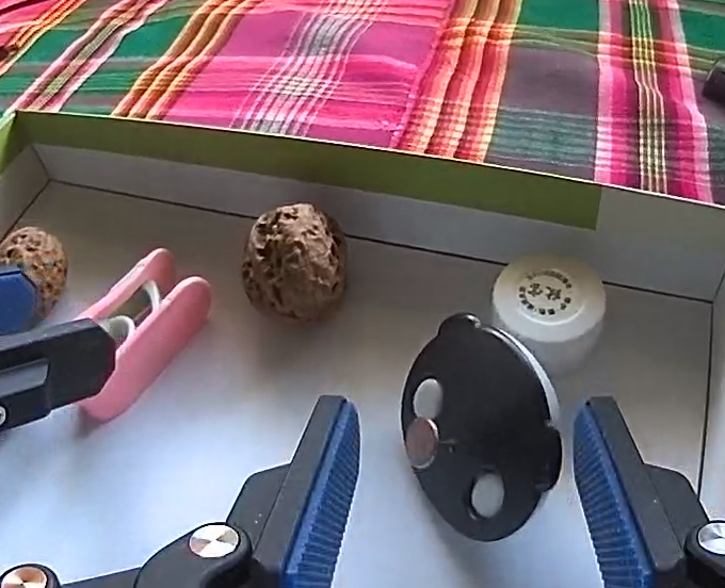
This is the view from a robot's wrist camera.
[request] Could you estimate how far point <372, 299> is from the camera? (in m) Tell me briefly.
[reply] About 0.178 metres.
[request] I want the one farther from the camera, point <191, 282> or point <485, 84>. Tell me briefly.
[reply] I think point <485, 84>.
[request] What depth does the camera see point <52, 479> at? (in m) Tell me briefly.
[reply] I'd say 0.159 metres.
[request] Which is further into the scene, point <284, 174> or point <353, 479>? Tell me briefly.
[reply] point <284, 174>
[request] How far is point <599, 75> from me, looking through this camera? (in m) Tell me briefly.
[reply] Close to 0.230 metres.
[request] Could you tell me how far apart point <52, 479> and point <284, 174> really are? (in m) Tell me briefly.
[reply] Just about 0.107 metres.
